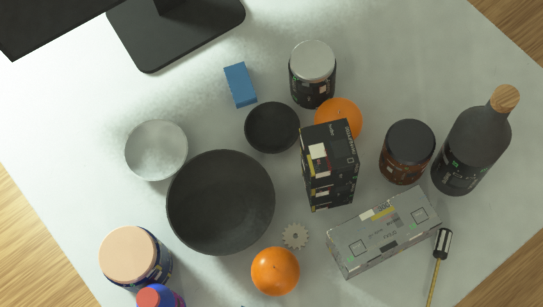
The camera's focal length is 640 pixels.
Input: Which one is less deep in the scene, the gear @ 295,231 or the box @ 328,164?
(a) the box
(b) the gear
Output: (a)
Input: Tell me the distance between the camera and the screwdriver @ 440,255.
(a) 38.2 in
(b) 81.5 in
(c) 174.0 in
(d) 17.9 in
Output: (a)
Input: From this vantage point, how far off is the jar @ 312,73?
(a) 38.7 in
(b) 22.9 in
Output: (a)
